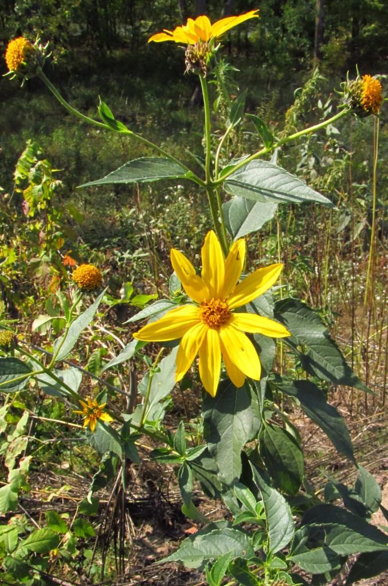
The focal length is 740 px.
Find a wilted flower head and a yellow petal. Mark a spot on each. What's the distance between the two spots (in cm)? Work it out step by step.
Wilted flower head: pixel (363, 95), depth ≈ 39.2 cm
Yellow petal: pixel (210, 361), depth ≈ 38.4 cm
Gap in the image plane ≈ 16.3 cm
Depth gap = 39.2 - 38.4 = 0.8 cm
Straight-line distance = sqrt(gap in the image plane^2 + depth gap^2) = sqrt(16.3^2 + 0.8^2) = 16.3 cm
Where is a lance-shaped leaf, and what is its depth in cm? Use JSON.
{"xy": [144, 171], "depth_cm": 38.2}
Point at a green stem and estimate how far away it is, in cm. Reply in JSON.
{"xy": [121, 131], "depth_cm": 38.6}
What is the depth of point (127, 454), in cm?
45.9
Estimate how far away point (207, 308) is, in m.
0.395
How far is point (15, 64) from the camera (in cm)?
42.7
